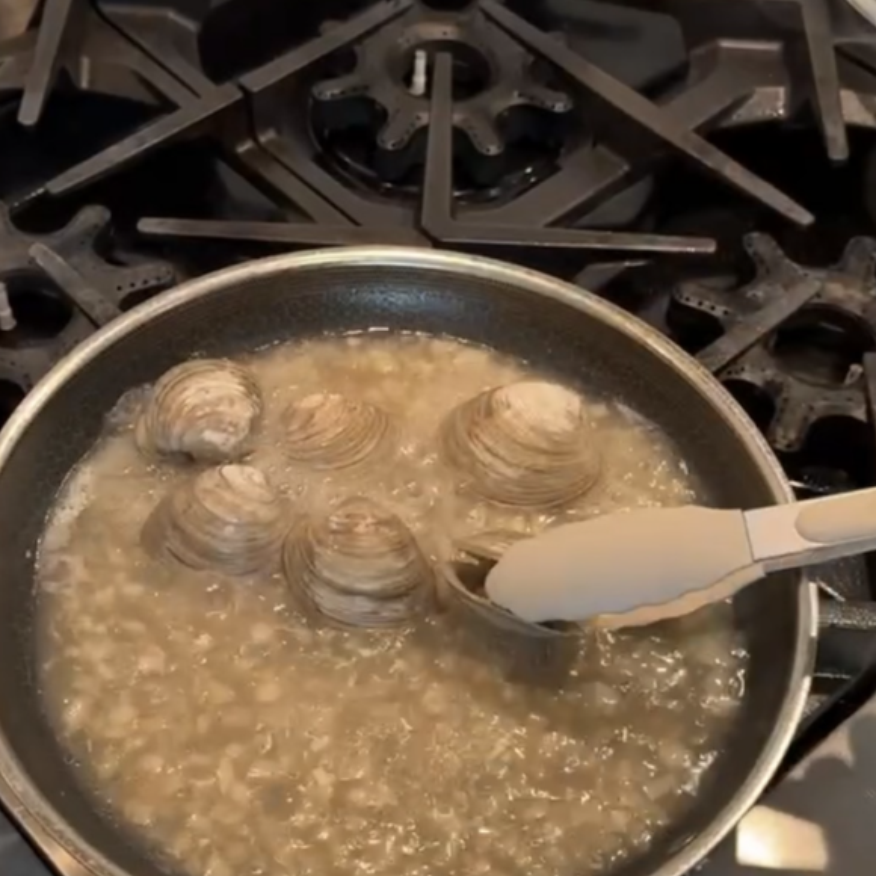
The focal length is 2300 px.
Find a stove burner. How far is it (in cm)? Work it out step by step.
Pixel: (400, 103)
Edges: (311, 97), (571, 103)
Span in the image = √((571 − 311)² + (103 − 97)²) = 260 px
Actual span ≈ 12.4 cm
Depth = focal length × actual span ÷ span in the image = 2300 × 12.4 ÷ 260 = 109.7 cm
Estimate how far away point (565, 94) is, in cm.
108.7
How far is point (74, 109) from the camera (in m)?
1.094
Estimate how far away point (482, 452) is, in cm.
93.7
